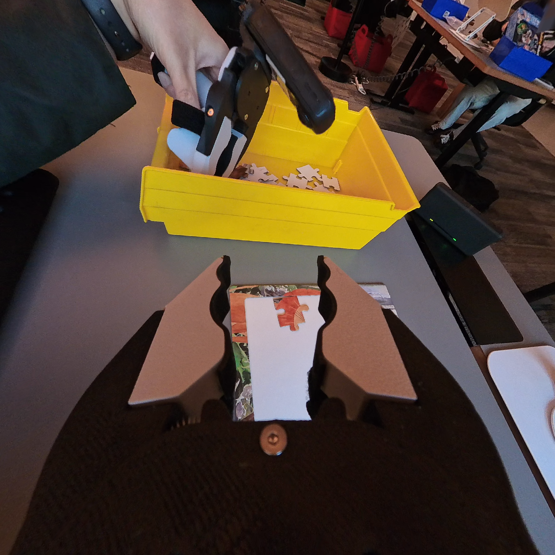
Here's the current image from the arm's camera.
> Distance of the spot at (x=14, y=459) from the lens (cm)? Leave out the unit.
16.0
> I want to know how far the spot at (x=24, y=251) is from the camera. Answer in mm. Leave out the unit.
218
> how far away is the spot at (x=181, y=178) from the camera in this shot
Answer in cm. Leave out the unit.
20.0
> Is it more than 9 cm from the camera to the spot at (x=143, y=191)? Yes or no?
yes
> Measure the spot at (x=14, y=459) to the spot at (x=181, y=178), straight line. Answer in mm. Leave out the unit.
236
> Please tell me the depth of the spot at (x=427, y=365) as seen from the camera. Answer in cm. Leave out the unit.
7.0
